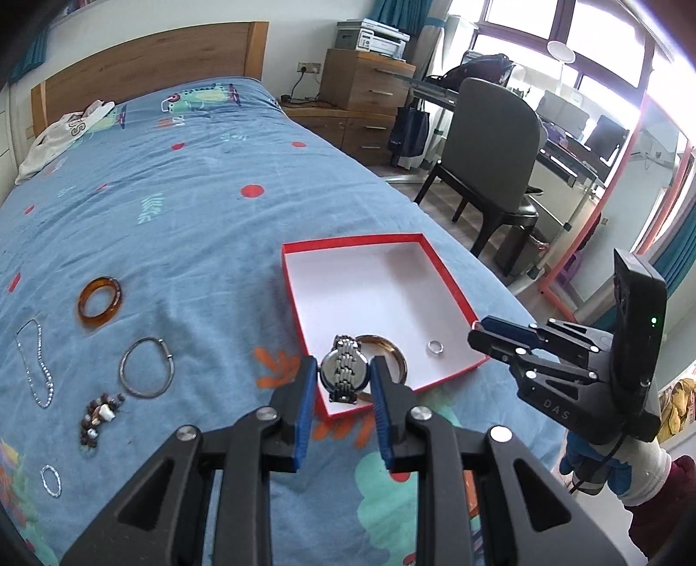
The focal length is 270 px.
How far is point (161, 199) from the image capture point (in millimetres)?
398

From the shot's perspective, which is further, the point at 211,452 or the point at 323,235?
the point at 323,235

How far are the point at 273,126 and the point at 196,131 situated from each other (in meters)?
0.263

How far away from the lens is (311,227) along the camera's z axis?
400 millimetres

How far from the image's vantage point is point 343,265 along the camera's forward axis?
0.358m

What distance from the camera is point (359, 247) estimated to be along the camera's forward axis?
1.176ft

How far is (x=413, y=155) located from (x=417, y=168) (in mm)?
227

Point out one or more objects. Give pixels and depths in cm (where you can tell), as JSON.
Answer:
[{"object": "amber bangle", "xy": [98, 320]}, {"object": "chair", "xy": [491, 144], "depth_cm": 74.5}, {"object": "bead bracelet", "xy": [98, 413]}, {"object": "watch", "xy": [345, 370], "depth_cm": 11.1}, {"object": "ring", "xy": [435, 347]}, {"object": "silver bracelet", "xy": [122, 370]}]

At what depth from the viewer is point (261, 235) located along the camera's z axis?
373 millimetres

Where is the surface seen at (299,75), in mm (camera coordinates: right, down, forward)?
(-307, -1477, 1356)

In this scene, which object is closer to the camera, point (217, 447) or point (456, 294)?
point (217, 447)

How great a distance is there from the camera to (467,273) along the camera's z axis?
409 millimetres

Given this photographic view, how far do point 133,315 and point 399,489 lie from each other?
345 millimetres

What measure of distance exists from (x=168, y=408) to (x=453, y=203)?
189.4 centimetres

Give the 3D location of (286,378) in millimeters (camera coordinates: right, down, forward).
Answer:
(-56, 83, 249)

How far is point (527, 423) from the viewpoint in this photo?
9.68 inches

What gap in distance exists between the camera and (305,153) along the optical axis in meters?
0.615

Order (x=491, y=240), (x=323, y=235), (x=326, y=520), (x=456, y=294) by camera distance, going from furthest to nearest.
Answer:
(x=491, y=240)
(x=323, y=235)
(x=456, y=294)
(x=326, y=520)
